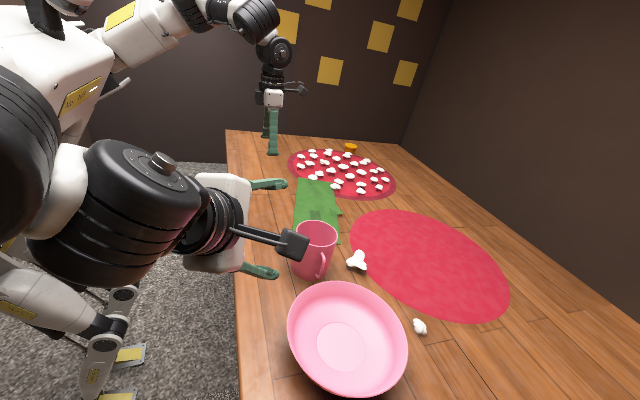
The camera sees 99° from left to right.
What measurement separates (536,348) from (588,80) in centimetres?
198.9

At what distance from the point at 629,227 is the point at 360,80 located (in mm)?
2589

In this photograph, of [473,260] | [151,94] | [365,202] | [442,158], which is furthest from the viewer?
[442,158]

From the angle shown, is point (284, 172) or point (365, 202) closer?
point (365, 202)

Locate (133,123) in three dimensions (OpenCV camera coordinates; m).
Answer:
(-1.866, -0.765, 2.750)

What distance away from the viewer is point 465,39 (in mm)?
2849

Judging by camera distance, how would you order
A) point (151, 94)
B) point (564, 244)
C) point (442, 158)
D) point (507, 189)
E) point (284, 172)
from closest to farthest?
point (284, 172)
point (564, 244)
point (507, 189)
point (151, 94)
point (442, 158)

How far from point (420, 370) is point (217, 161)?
2992mm

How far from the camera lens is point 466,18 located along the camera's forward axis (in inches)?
111.75

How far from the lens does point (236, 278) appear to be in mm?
946

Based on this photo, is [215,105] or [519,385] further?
[215,105]

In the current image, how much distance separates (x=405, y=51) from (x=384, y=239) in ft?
8.953

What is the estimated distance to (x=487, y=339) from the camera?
0.931 meters

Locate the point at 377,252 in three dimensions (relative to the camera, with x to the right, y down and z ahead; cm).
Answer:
(25.3, 23.1, 120.9)

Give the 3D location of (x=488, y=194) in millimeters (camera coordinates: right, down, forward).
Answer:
(1595, -52, 2603)

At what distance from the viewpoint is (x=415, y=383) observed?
0.760 metres

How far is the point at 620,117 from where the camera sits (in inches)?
68.89

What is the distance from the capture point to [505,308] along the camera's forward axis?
106.8cm

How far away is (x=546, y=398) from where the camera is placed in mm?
795

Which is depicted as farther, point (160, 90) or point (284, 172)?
point (160, 90)

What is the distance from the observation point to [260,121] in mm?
3107

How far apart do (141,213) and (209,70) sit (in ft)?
9.854

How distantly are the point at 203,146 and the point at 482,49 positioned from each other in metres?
3.031
